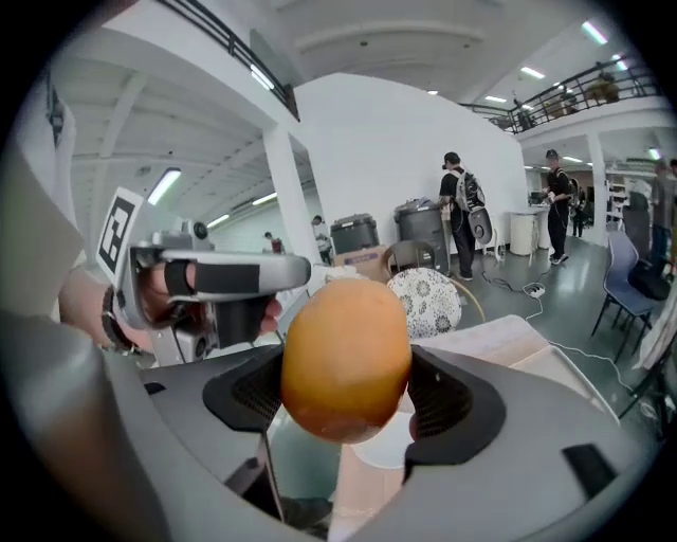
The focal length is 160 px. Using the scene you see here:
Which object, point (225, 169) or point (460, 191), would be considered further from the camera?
point (225, 169)

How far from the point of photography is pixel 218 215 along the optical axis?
4.216 metres

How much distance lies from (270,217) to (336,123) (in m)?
3.578

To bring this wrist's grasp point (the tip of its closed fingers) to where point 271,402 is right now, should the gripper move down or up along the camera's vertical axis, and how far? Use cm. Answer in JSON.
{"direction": "down", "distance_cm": 1.9}

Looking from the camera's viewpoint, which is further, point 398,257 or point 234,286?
point 398,257

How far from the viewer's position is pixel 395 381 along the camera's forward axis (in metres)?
0.062

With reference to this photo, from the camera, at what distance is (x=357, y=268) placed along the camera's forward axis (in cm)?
176.2

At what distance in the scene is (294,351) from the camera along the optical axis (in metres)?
0.068

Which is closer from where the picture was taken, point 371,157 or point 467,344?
point 467,344

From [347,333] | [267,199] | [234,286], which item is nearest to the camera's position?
[347,333]

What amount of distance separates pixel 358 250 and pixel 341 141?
1.778m

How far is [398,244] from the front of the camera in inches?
64.61

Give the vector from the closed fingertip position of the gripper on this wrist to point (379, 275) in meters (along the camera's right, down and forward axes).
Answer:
(0.417, 0.020, 1.649)

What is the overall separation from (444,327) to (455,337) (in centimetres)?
26.5

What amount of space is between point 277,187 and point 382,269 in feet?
4.929

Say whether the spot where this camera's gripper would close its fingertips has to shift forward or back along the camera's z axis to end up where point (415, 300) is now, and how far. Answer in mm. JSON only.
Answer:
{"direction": "forward", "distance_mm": 613}

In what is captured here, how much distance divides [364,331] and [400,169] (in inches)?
106.36

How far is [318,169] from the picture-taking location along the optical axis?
229.6 centimetres

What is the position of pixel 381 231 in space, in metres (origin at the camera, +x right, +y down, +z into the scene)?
(0.619, -0.606, 2.471)

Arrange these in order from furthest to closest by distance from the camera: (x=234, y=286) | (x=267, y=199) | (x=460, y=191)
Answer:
(x=267, y=199) → (x=460, y=191) → (x=234, y=286)

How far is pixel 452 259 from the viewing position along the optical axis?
7.650ft

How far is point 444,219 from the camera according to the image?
2.000m

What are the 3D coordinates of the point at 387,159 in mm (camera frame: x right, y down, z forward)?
(680, -1660, 2085)

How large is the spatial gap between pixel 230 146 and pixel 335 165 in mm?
1616

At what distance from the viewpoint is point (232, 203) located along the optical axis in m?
3.919

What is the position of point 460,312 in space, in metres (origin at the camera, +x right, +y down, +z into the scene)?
(0.553, 0.204, 0.635)

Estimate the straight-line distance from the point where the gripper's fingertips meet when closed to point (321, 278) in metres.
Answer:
1.169
